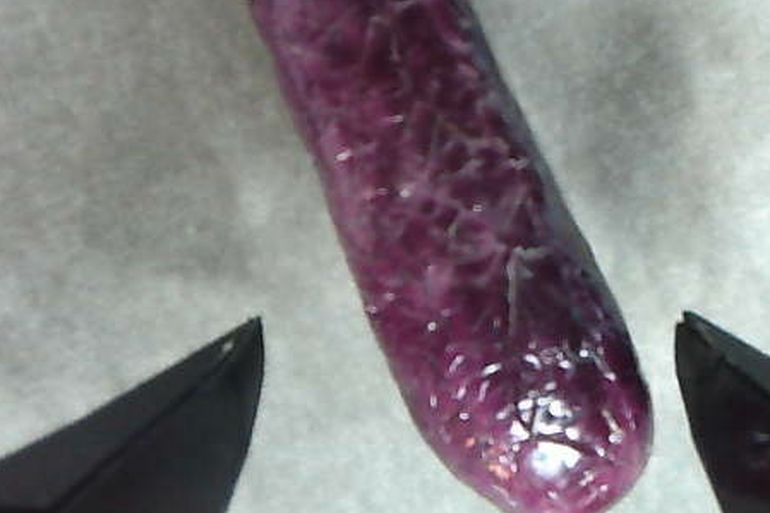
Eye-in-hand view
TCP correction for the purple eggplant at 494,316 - 0 centimeters to the right; 1 centimeter up
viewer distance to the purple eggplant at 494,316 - 12 centimeters
